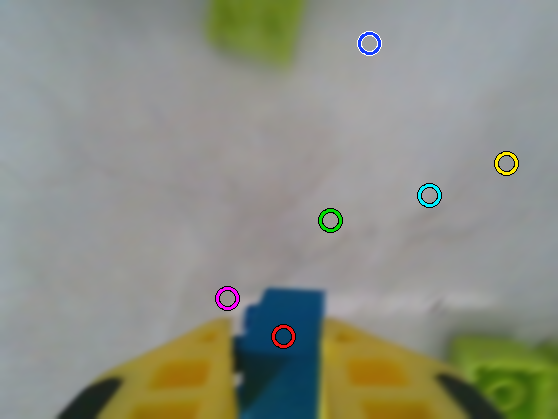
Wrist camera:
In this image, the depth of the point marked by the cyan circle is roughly 0.14 metres.
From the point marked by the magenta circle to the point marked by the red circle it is 0.08 metres.
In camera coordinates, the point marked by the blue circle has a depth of 0.13 metres.
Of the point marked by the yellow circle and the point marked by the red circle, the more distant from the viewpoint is the point marked by the yellow circle.
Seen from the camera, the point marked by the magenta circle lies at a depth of 0.16 metres.
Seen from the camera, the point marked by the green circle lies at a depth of 0.15 metres.
